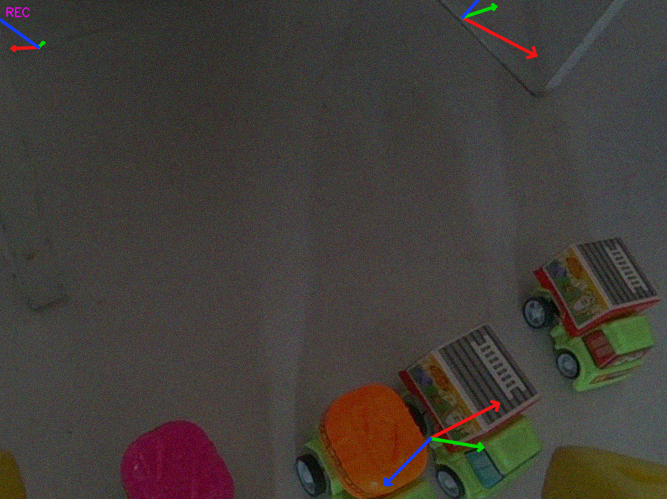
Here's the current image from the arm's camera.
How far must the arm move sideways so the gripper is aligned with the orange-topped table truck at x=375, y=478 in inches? 1.0 to the right
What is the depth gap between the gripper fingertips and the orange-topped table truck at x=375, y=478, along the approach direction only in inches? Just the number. 1.8
